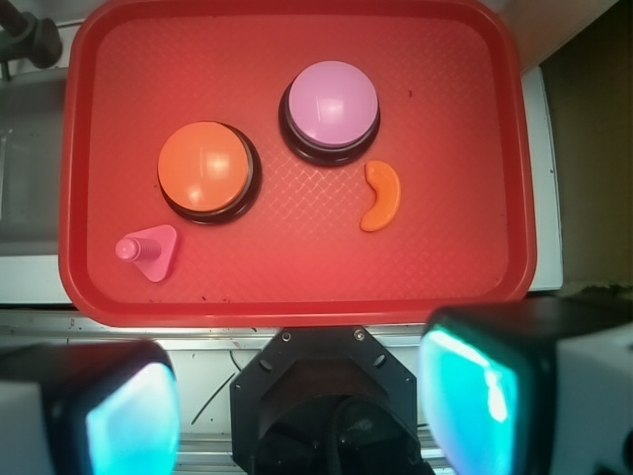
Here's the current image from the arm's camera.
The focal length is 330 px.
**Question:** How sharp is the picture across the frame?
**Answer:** Tray area sharp, gripper fingertips blurry.

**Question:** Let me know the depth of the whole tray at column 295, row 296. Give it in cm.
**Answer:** 28.5 cm

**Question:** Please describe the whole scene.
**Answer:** A red tray holds an orange push button, a pinkish-purple push button, a curved orange piece and a pink triangular piece with a peg. The gripper's dark fingers with glowing blue-green pads are at the bottom of the view. Part of a grey basin is visible to the left of the tray.

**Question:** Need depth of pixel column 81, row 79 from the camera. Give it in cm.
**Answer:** 27.5 cm

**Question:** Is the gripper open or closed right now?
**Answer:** The gripper is open, with its two fingers spread wide apart.

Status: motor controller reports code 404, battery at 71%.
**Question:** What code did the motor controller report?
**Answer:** Code 404

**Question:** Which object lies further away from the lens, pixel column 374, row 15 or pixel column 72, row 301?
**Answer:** Pixel column 374, row 15

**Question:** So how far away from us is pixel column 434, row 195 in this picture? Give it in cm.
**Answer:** 30.2 cm

